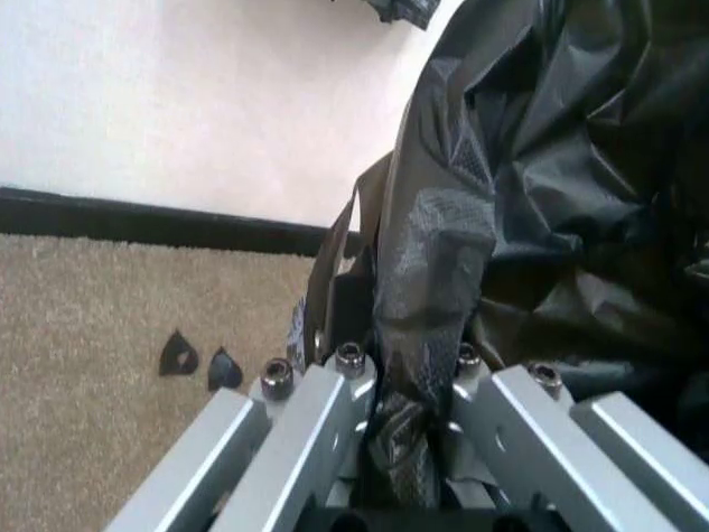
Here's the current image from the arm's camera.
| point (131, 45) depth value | 0.350 metres |
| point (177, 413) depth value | 0.420 metres |
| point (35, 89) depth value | 0.340 metres |
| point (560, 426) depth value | 0.067 metres |
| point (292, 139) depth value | 0.500 metres |
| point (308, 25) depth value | 0.412 metres |
